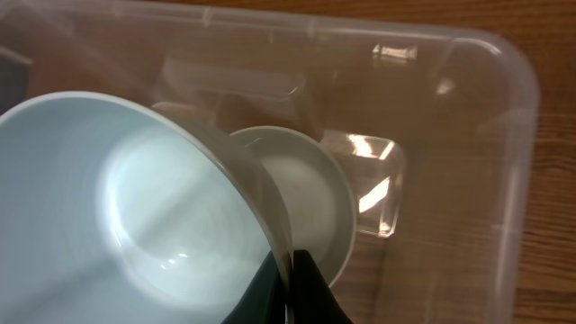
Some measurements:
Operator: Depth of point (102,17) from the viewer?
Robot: 325 mm
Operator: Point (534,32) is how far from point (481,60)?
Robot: 47 mm
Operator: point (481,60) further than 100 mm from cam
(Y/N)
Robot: Y
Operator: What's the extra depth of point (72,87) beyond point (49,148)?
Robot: 203 mm
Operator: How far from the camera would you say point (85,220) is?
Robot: 131 mm
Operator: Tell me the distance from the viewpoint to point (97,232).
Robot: 134 mm
